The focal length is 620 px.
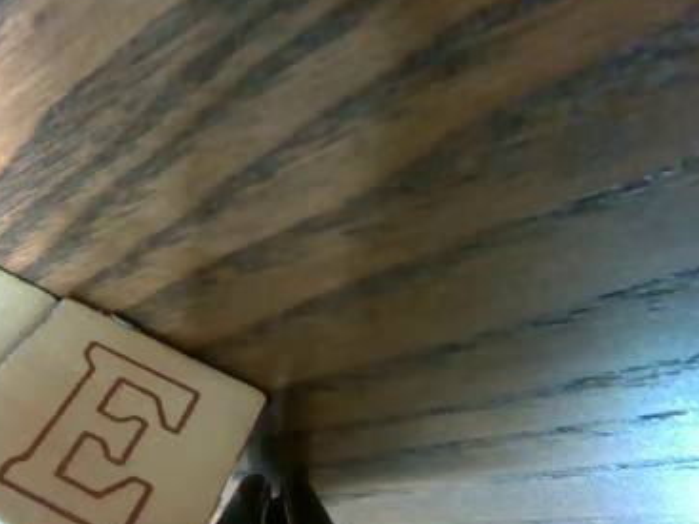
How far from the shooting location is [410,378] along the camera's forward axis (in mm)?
71

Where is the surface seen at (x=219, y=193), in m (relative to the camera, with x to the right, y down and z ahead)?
(-0.013, -0.007, 0.061)

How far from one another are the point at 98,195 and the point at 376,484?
5.3 cm

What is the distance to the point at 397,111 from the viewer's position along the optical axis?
52 millimetres

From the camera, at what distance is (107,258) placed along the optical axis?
72 mm

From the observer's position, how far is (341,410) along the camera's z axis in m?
0.078

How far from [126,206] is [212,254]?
0.011m

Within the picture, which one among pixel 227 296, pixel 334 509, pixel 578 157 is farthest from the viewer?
pixel 334 509

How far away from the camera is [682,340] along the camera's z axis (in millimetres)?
58

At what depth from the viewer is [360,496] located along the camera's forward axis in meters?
0.088

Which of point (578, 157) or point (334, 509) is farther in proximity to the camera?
point (334, 509)

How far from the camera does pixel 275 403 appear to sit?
81 millimetres

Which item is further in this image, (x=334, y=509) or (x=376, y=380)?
(x=334, y=509)

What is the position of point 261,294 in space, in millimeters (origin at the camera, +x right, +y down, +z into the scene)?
(-10, 4, 69)

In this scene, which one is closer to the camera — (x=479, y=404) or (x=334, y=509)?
(x=479, y=404)

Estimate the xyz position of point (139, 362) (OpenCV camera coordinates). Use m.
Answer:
(-0.026, 0.013, 0.074)

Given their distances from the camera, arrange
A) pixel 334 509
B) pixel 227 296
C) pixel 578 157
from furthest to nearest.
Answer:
pixel 334 509 → pixel 227 296 → pixel 578 157

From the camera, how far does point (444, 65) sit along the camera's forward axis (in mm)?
49

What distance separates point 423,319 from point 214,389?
0.094ft

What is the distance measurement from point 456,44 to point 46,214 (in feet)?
0.165

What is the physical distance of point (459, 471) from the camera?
0.258ft

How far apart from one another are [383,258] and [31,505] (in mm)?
44
